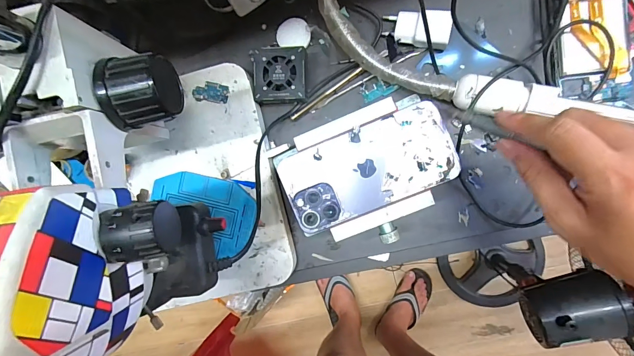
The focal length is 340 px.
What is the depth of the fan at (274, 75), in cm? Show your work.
Edge pixels: (277, 46), (277, 103)
Real size across the view ≈ 6.3 cm
Size in the image = 103 − 46 = 57 px
Distance from the camera = focal length × real size ÷ size in the image = 340 × 6.3 ÷ 57 = 37.6 cm
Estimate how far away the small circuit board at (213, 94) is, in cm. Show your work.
Edge pixels: (191, 90), (229, 94)
Real size across the view ≈ 4.2 cm
Size in the image = √((229 − 191)² + (94 − 90)²) = 38 px
Distance from the camera = focal length × real size ÷ size in the image = 340 × 4.2 ÷ 38 = 37.6 cm
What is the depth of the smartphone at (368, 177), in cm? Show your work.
Edge pixels: (288, 198), (450, 134)
Real size across the view ≈ 16.3 cm
Size in the image = √((450 − 288)² + (198 − 134)²) = 174 px
Distance from the camera = focal length × real size ÷ size in the image = 340 × 16.3 ÷ 174 = 31.9 cm
